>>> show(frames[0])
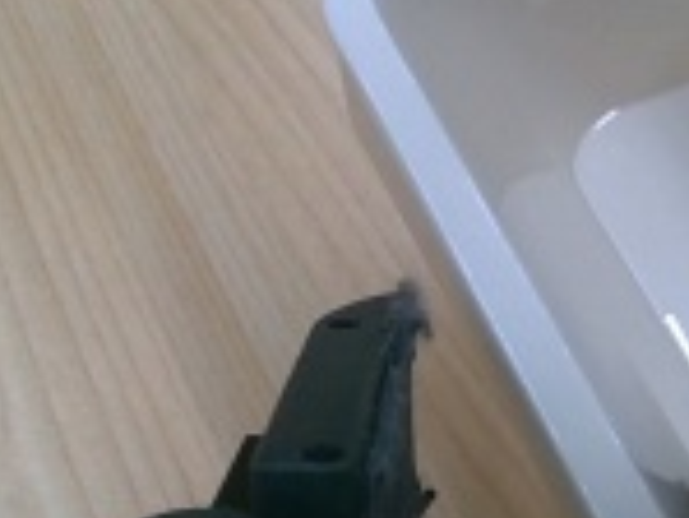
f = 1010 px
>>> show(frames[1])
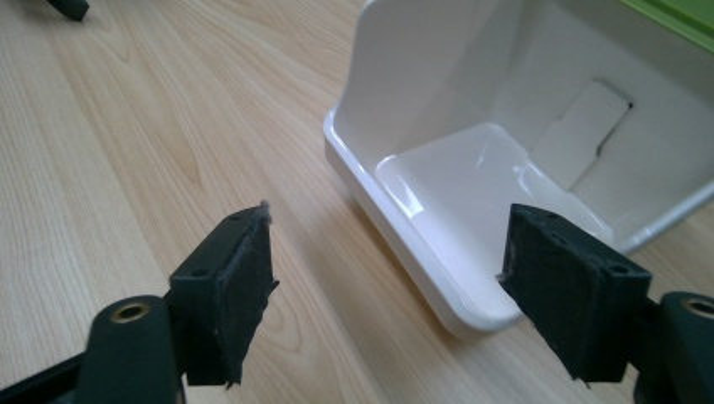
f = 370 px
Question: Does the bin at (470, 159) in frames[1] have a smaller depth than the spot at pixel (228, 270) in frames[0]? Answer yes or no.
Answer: No

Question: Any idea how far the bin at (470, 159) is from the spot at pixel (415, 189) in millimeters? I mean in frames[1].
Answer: 55 mm

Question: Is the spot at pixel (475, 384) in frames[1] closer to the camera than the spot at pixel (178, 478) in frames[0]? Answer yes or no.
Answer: No

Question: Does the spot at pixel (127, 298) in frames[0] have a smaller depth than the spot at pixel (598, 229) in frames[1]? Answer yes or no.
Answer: Yes

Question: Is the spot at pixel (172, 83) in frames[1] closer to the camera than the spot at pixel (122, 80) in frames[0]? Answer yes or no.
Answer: No

